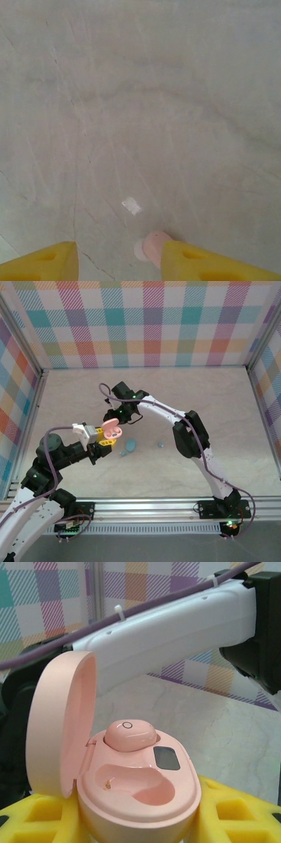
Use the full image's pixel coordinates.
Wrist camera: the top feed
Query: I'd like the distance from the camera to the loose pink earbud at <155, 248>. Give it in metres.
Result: 0.144
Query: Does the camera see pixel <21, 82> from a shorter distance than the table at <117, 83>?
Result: No
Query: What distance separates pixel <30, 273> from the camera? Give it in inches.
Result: 2.6
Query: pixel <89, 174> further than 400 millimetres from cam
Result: No
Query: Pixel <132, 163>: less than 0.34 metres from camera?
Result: Yes
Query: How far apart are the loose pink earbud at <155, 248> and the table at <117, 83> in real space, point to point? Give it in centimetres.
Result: 9.3
